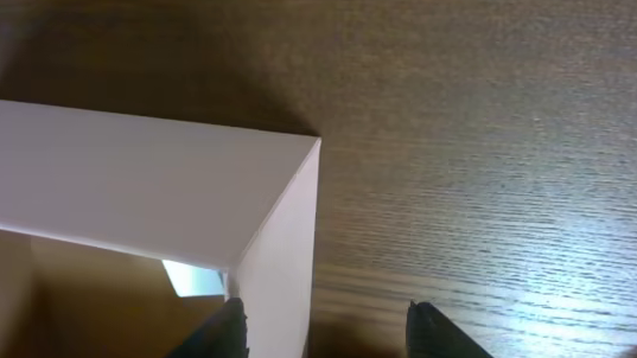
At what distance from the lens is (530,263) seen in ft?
0.62

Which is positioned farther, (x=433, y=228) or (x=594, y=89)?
(x=433, y=228)

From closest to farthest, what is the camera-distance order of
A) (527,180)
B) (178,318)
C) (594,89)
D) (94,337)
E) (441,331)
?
1. (441,331)
2. (594,89)
3. (527,180)
4. (178,318)
5. (94,337)

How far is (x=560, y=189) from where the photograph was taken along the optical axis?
0.557ft

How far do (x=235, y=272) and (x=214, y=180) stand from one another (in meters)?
0.05

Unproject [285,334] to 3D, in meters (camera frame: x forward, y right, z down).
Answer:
(0.163, -0.014, 0.066)

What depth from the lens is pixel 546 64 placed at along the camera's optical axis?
151mm

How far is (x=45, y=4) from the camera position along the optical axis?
184 millimetres

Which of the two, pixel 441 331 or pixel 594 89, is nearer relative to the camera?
pixel 441 331

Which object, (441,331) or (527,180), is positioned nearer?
(441,331)

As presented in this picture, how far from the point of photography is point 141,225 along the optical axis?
4.23 inches

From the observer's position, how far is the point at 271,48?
17.1 centimetres

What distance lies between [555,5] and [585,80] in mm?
32

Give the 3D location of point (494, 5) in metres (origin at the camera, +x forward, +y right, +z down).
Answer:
(0.147, 0.068, -0.068)

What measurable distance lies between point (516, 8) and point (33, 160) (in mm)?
190

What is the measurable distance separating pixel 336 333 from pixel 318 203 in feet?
0.29

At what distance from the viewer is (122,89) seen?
0.637 ft

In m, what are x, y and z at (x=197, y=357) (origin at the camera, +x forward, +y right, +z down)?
(0.064, -0.020, 0.030)

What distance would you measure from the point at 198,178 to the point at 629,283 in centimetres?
20.6

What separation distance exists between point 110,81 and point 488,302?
0.740 ft

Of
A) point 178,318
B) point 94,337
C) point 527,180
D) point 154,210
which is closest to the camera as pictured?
point 154,210

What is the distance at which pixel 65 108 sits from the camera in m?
0.20

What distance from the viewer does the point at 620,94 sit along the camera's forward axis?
0.491 ft
